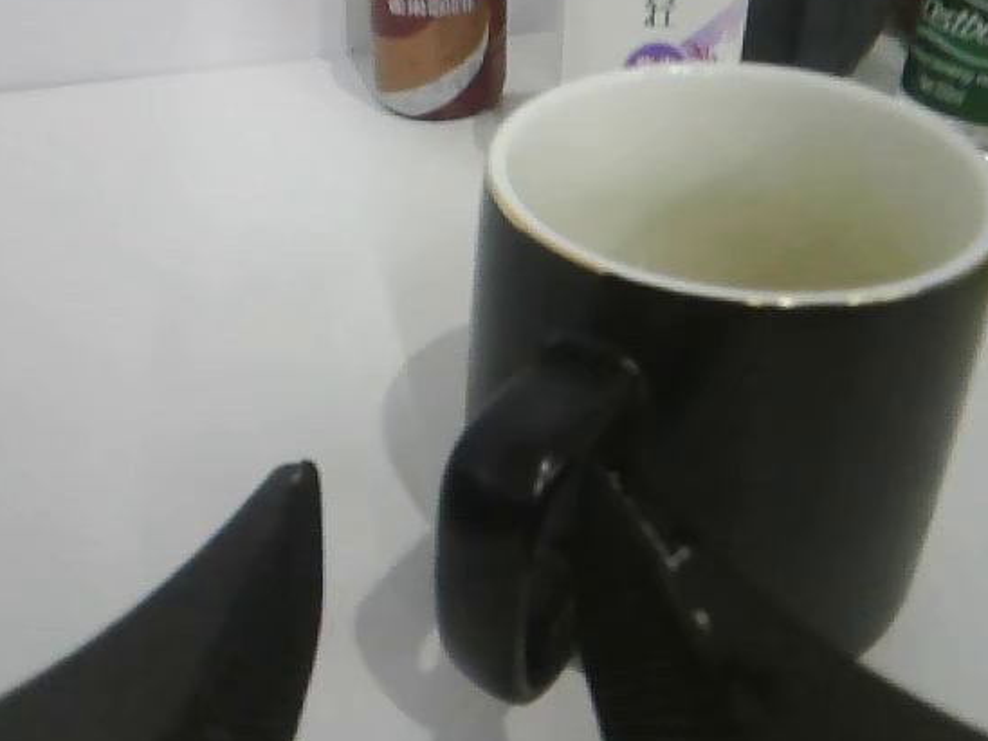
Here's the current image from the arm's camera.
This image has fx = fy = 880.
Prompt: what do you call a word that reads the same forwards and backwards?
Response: a palindrome

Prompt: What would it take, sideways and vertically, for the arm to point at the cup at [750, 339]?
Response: right by 0.039 meters; up by 0.029 meters

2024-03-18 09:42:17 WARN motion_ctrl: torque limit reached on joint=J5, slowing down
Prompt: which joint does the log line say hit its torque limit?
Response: J5

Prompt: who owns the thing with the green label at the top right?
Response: can't tell from the photo

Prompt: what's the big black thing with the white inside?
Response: a mug

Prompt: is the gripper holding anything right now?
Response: it doesn't look like it's gripping anything, though one finger is right by the mug's handle.

